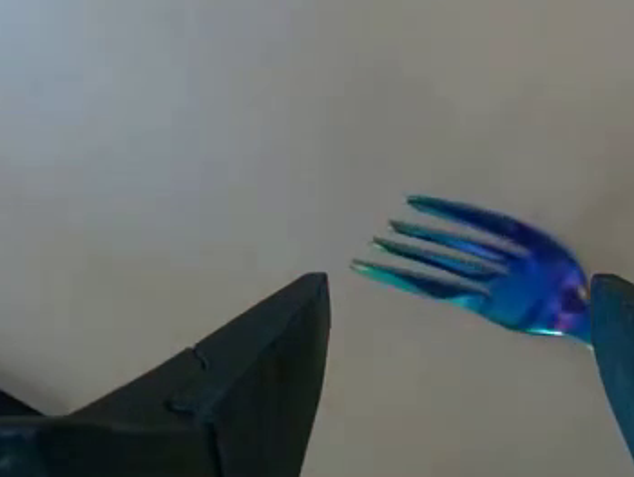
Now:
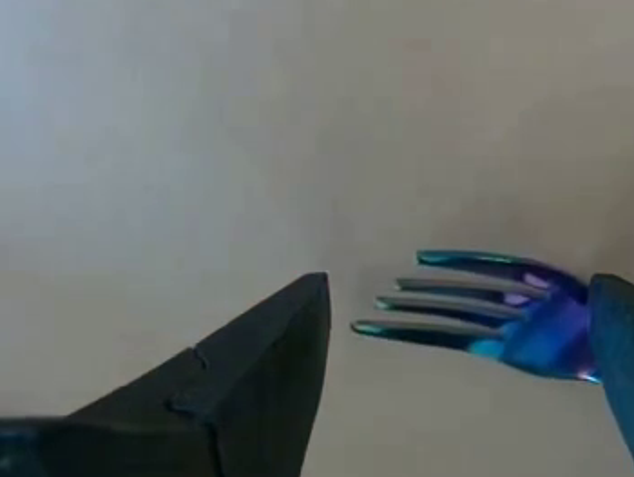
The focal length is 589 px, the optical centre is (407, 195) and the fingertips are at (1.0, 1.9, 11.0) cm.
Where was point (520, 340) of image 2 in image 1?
[503, 296]
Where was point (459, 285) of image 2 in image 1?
[445, 234]
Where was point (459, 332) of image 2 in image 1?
[445, 283]
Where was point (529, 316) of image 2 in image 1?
[512, 273]
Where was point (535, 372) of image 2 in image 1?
[516, 321]
